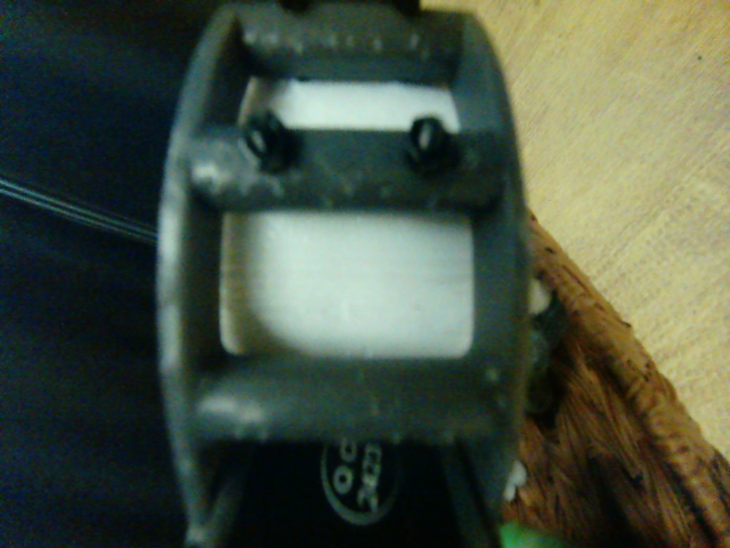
what's the real distance the surface at (619, 305) to the surface at (643, 107)
(Unit: mm) No need to be exact. Don't use digits. One hundred four millimetres
Compute the depth of the surface at (593, 183) in camera coordinates. (Unit: mm) No need to be exact. Don't use digits. One hundred seventy-three millimetres
Now find how far the surface at (560, 214) is from the surface at (569, 169). (Unit: mm) No need to be exact. Don't use digits. Twenty-eight millimetres
Camera distance of the surface at (560, 214), in mm? No need to be exact. Don't use digits. One hundred eighty-nine millimetres
